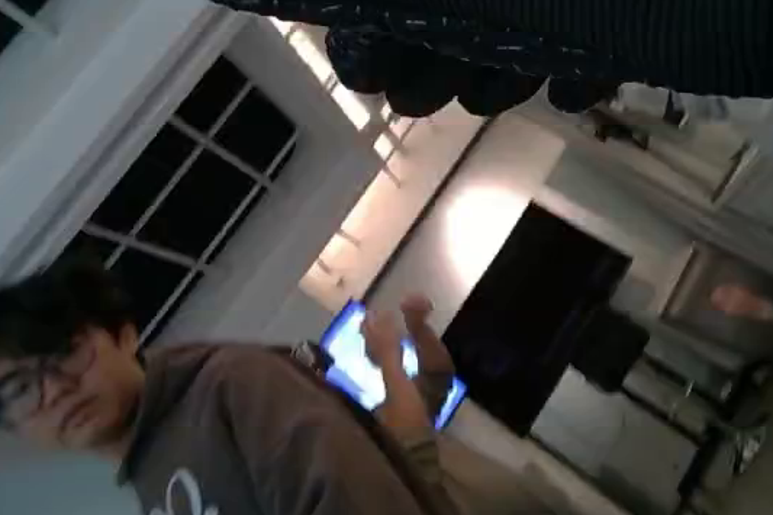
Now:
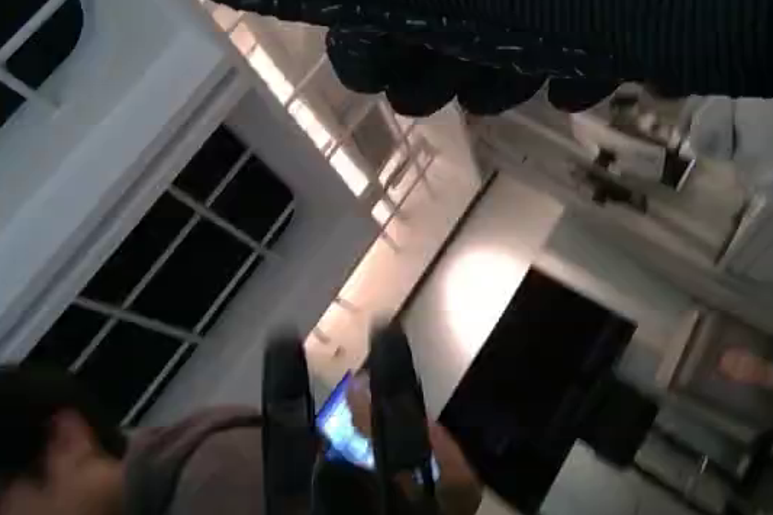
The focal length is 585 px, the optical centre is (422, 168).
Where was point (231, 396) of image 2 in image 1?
[233, 326]
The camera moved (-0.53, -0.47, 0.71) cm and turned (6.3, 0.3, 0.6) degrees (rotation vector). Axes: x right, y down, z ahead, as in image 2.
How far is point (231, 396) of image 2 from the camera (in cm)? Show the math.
Match in image 1: (233, 326)
Lens distortion: small
Corrected for the turn = (233, 326) rotated by (-6.3, -0.3, -0.6) degrees = (225, 400)
Disparity in x = 225 − 231 = -6 px, too small to triangulate
Depth by eye ≈ 138.4 cm
